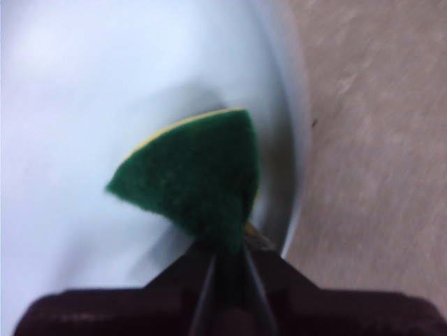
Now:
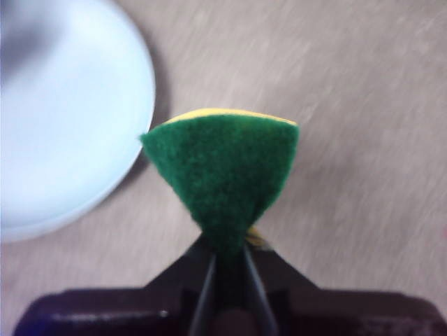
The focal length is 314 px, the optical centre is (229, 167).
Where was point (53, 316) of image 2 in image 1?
on the gripper
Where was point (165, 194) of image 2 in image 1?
hidden
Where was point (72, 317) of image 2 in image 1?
on the gripper
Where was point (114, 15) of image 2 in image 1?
out of view
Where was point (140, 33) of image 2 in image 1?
out of view
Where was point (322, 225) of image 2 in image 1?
[346, 202]
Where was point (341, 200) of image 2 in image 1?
[366, 179]
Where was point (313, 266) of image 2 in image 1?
[335, 242]
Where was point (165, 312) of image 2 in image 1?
on the gripper
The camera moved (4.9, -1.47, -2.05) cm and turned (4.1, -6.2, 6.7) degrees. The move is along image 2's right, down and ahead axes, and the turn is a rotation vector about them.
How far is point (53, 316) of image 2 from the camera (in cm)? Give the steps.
In image 1: it moves with the camera, so can't triangulate
Depth by eye ≈ 5.3 cm
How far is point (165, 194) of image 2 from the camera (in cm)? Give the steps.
In image 1: hidden, so can't triangulate
Depth by eye ≈ 25.6 cm
